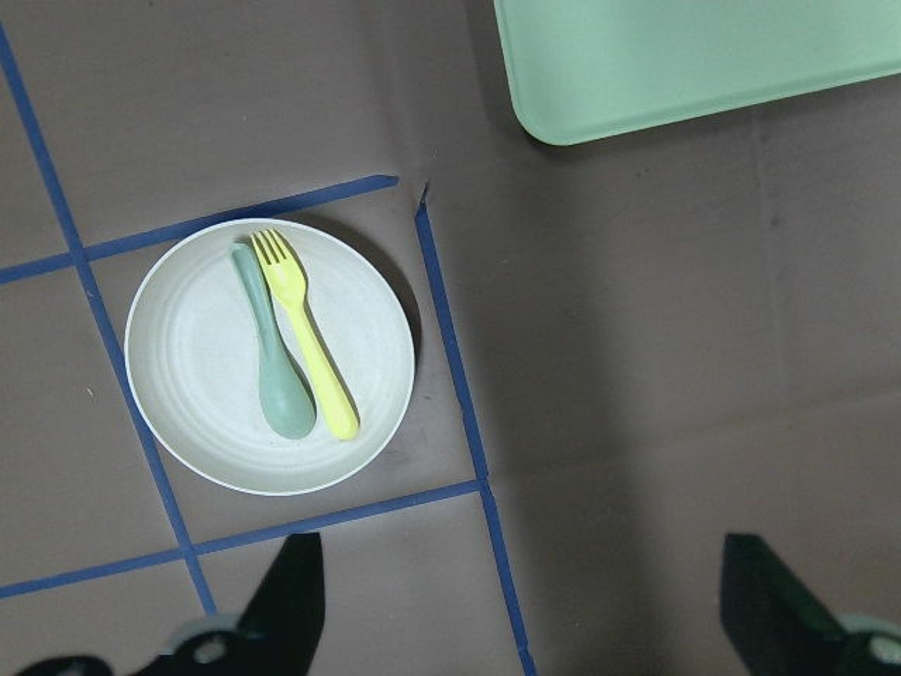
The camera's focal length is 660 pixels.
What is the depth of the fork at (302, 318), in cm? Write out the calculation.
True size: about 16.4 cm
Edges: (265, 229), (352, 437)
Apparent size = sqrt((352 - 265)^2 + (437 - 229)^2) = 225 px
Distance from the camera = focal length * true size / apparent size = 660 * 16.4 / 225 = 48.1 cm
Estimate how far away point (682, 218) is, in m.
0.47
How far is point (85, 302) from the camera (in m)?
0.48
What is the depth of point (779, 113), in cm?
45.8
